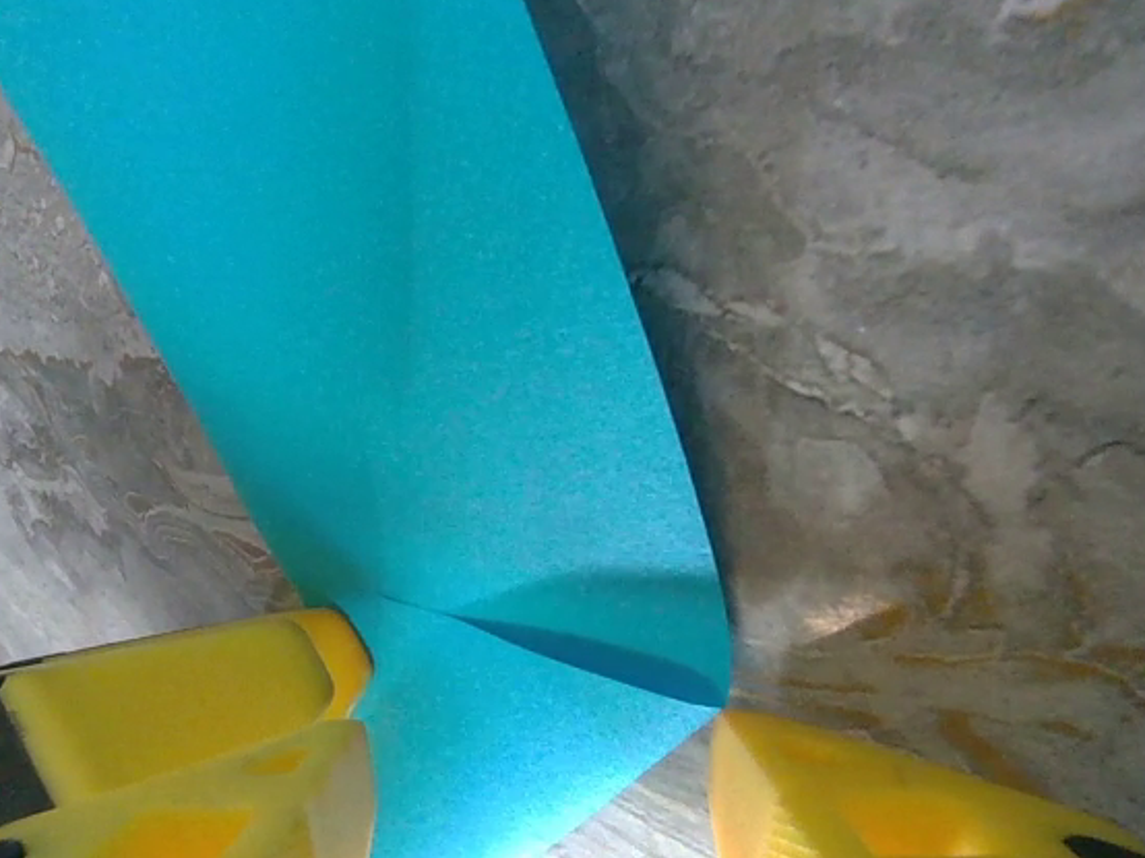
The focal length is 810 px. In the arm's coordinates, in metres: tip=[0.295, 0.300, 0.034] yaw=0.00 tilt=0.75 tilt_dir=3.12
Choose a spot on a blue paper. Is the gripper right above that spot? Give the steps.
Blue paper: at (313, 154)
Spot straight below the gripper: (621, 690)
Offset right in the picture: about -0.048 m
Offset up in the picture: about 0.063 m
Picture right, in the arm's axes = (cos(yaw), sin(yaw)) = (cos(0.00), sin(0.00)) = (1.000, 0.000)
Picture up, in the arm's axes = (-sin(yaw), cos(yaw)) = (0.000, 1.000)
Move = offset right * picture right + offset up * picture up = -0.048 * (1.000, 0.000) + 0.063 * (0.000, 1.000) = (-0.048, 0.063) m
Goal = tip + move = (0.295, 0.300) + (-0.048, 0.063) = (0.247, 0.363) m
Length of the move = sqrt((-0.048)^2 + 0.063^2) = 0.079 m
Lined up (within 0.02 m)? 0.079 >= 0.02, so no
